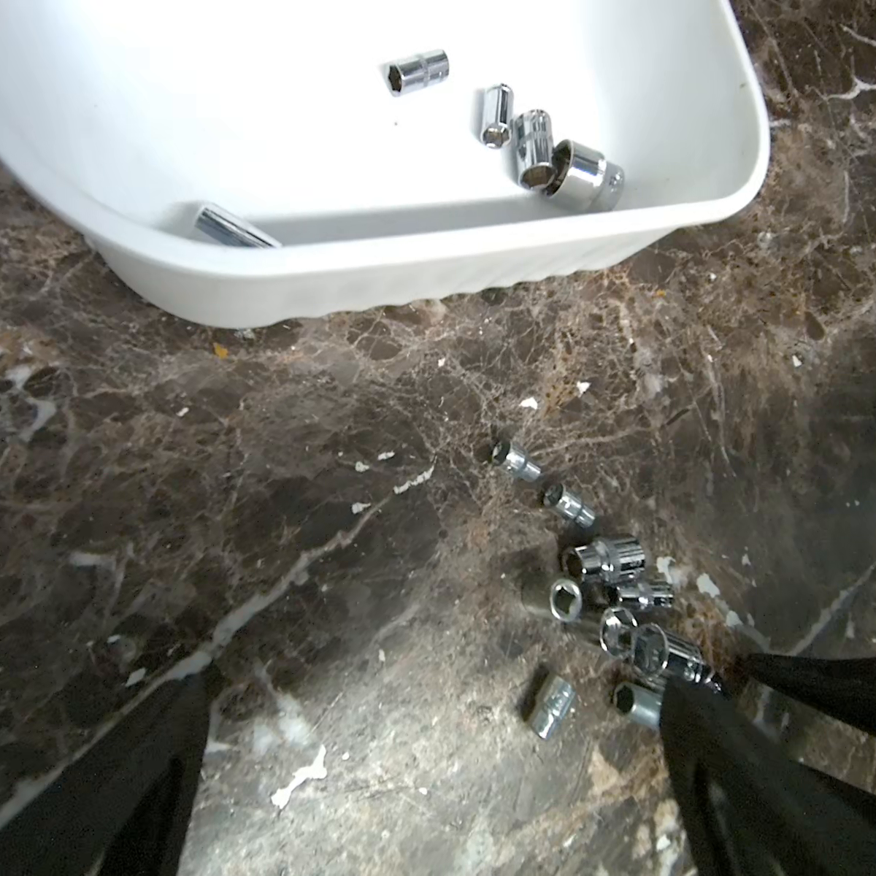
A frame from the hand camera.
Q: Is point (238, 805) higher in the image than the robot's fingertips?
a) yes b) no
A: b
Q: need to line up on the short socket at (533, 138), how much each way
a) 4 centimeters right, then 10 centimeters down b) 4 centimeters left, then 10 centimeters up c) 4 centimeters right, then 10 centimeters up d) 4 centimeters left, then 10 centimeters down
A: c
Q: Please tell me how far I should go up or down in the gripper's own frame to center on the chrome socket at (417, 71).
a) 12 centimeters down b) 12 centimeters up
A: b
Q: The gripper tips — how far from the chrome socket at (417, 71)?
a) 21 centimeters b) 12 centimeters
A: a
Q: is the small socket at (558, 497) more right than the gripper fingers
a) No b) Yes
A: b
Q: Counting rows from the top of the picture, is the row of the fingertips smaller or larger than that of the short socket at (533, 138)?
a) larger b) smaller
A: a
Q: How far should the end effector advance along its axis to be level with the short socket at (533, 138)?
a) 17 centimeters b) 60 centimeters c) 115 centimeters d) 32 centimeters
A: a
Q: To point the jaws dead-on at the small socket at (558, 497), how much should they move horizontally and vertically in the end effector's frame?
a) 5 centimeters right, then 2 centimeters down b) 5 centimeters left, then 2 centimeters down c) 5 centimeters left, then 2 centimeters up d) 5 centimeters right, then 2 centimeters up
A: a
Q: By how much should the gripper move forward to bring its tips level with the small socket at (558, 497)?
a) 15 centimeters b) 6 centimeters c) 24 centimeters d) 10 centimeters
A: d
